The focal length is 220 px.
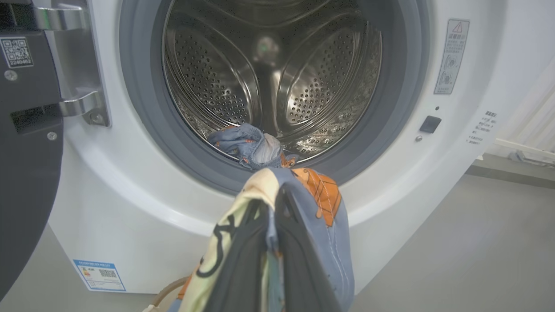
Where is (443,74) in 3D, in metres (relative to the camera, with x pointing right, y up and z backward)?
(0.187, 0.092, -0.237)

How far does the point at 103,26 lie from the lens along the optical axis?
0.586 feet

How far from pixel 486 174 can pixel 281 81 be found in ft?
4.566

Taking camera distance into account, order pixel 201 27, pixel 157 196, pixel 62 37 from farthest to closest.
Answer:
pixel 201 27 → pixel 157 196 → pixel 62 37

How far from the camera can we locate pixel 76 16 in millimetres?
165

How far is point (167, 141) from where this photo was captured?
0.817 ft

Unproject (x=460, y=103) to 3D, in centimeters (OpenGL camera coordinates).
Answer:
(22.2, 6.4, -25.5)

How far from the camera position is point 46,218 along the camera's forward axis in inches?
7.83

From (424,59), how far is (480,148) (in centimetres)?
16.2

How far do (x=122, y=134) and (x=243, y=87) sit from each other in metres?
0.363

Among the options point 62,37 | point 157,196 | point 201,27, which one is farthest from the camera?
point 201,27

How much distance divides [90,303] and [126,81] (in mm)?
464

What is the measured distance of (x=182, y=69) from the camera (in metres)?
0.459

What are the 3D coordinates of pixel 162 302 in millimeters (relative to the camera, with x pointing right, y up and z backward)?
(-177, -226, -333)

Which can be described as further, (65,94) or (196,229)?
(196,229)

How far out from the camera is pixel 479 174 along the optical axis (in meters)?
1.211

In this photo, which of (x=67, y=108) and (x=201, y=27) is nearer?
(x=67, y=108)

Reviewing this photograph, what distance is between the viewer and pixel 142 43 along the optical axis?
0.193 m

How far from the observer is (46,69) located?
0.158 meters

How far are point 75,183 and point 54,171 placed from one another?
80 millimetres

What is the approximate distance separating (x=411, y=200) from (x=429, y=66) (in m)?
0.195

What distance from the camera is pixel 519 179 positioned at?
1.225m
